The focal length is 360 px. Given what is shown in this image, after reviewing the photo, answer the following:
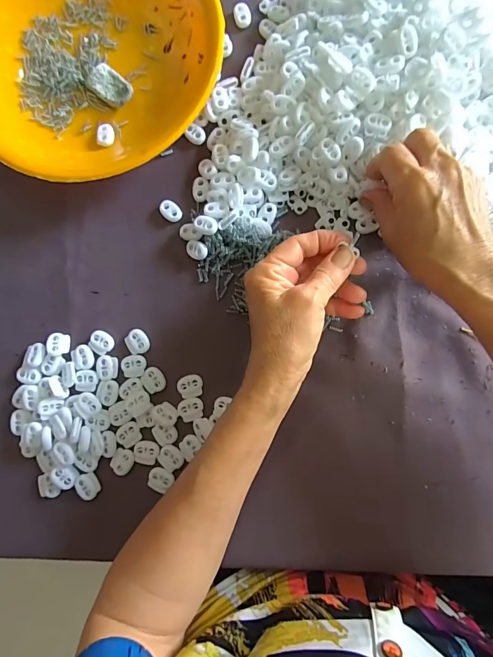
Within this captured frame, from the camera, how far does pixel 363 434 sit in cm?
30.2

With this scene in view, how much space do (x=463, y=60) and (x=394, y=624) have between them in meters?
0.404

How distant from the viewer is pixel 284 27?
330 millimetres

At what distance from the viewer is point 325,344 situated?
31.4 centimetres

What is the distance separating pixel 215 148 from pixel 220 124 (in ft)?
0.090

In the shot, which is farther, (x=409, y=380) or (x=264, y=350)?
(x=409, y=380)

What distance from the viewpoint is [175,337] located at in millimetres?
324

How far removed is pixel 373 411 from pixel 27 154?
38.1 centimetres

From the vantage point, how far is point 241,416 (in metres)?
0.241

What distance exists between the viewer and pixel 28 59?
0.358 metres

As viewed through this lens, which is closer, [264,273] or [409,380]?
[264,273]

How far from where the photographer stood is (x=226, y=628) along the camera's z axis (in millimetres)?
258

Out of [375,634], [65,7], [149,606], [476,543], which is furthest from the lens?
[65,7]

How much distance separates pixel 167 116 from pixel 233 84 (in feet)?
0.225

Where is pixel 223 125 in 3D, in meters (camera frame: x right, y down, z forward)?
(-0.021, -0.189, 0.338)

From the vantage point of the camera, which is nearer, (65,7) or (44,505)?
(44,505)

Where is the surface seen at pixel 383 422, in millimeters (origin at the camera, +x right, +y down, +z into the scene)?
(113, 78, 301)

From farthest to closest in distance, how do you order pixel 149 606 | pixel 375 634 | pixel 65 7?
pixel 65 7, pixel 149 606, pixel 375 634

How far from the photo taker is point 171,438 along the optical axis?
313 millimetres

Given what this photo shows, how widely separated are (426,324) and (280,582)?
25.0cm

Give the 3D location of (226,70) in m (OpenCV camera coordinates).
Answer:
(-0.019, -0.247, 0.347)

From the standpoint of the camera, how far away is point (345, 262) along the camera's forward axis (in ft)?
0.846

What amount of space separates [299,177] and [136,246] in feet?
0.524
